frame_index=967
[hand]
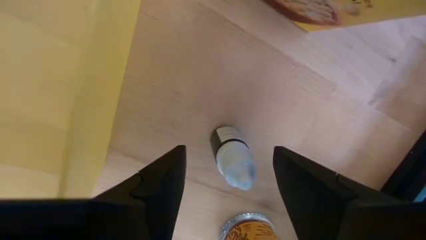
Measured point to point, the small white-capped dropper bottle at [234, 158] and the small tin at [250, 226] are 7.0 cm apart.
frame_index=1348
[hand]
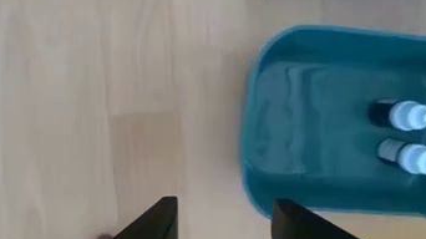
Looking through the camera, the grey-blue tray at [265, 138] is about 27.1 cm away.
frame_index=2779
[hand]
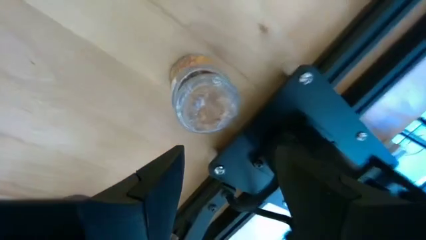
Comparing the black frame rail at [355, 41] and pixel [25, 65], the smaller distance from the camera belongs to pixel [25, 65].
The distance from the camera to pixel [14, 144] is 16.6 cm.
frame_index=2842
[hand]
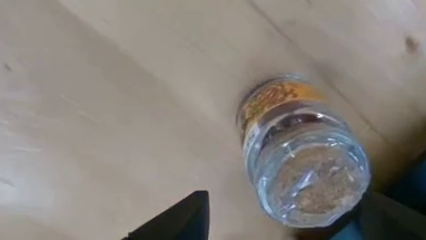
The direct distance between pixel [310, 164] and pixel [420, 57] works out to 8.6 cm.
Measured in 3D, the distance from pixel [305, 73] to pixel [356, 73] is 2.3 cm.
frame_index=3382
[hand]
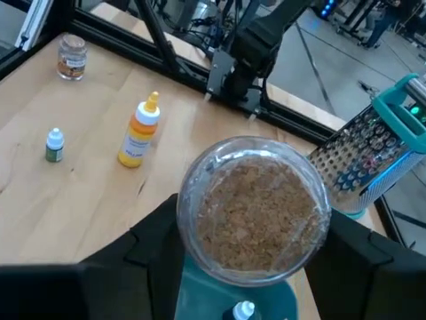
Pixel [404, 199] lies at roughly 250.7 cm from the camera.
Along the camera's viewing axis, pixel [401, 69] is 467.0 cm out.
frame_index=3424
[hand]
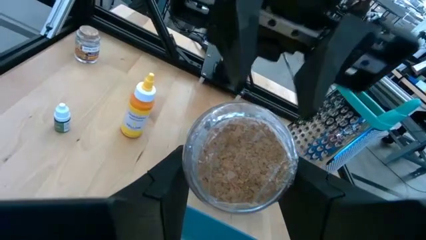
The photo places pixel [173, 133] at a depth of 39.6 cm.
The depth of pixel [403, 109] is 36.2 cm.
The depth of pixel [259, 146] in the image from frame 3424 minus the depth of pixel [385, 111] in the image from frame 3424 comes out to -32.9 cm.
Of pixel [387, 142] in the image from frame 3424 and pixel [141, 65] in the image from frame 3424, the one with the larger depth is pixel [387, 142] in the image from frame 3424.
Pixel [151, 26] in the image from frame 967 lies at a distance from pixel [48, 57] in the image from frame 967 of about 5.5 cm.
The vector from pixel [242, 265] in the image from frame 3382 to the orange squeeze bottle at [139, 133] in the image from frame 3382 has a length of 31.2 cm.
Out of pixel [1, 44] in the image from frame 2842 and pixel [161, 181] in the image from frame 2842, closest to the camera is pixel [1, 44] in the image from frame 2842.
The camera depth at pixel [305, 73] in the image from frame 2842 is 15.4 cm.
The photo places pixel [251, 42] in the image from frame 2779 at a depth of 16.9 cm.
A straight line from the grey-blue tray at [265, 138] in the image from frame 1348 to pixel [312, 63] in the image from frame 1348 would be 5.7 cm long.
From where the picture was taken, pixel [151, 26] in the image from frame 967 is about 11.2 cm away.
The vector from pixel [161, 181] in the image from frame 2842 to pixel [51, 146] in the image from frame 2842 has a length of 4.9 cm.
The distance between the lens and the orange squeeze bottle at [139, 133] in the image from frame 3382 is 36.2 cm.
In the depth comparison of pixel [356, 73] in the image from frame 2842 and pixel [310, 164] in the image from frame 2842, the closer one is pixel [310, 164] in the image from frame 2842.
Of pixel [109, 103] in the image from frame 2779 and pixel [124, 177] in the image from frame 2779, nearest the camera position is pixel [109, 103] in the image from frame 2779.
